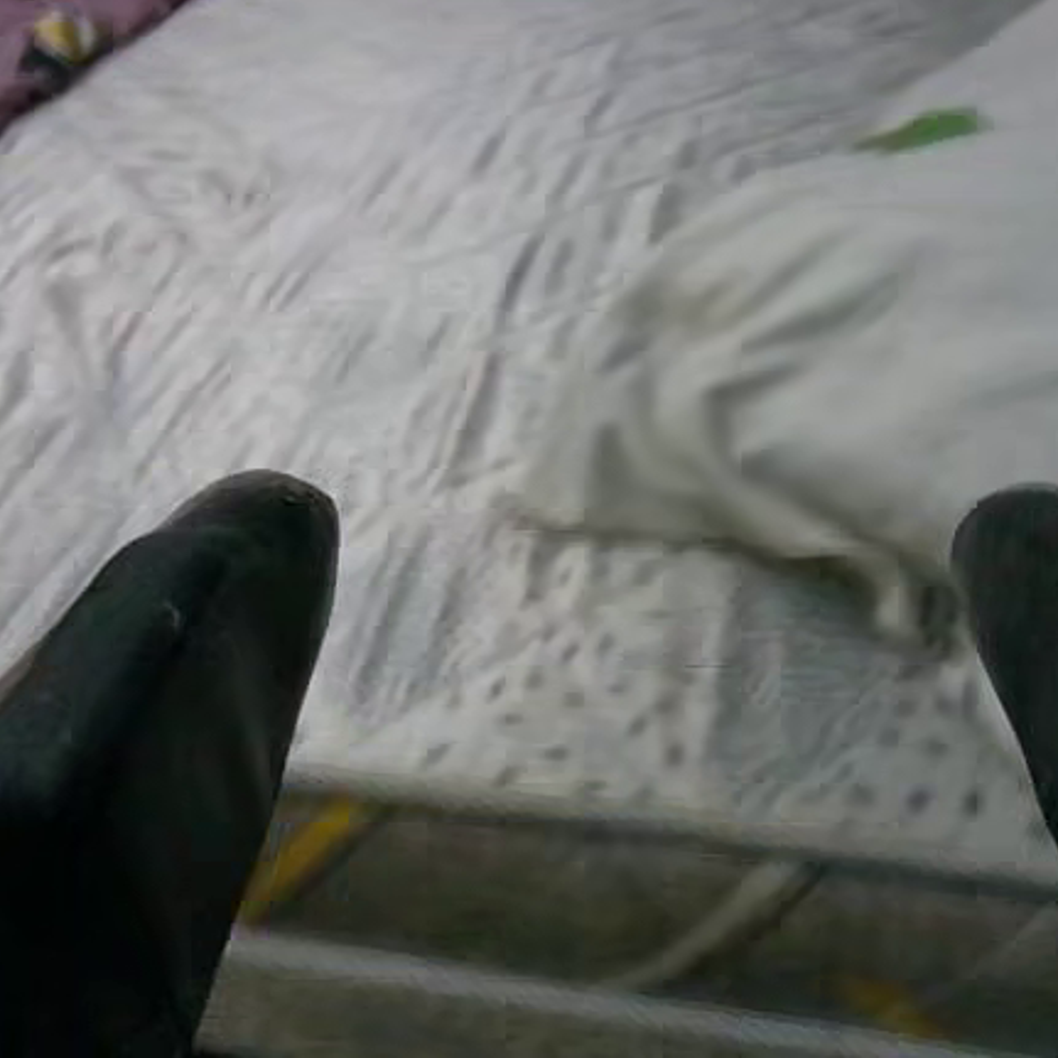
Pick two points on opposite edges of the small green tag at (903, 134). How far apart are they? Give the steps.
Actual size ≈ 4.4 cm
Edge pixels: (857, 147), (981, 115)
Size in the image = √((981 − 857)² + (147 − 115)²) = 128 px
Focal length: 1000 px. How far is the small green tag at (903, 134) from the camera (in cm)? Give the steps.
Depth = focal length × actual size / size in the image = 1000 × 4.4 / 128 = 34.4 cm
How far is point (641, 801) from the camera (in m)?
0.326
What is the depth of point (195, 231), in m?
0.705
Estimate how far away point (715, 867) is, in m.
0.316
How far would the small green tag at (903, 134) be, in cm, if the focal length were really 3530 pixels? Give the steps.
Depth = focal length × actual size / size in the image = 3530 × 4.4 / 128 = 121.3 cm
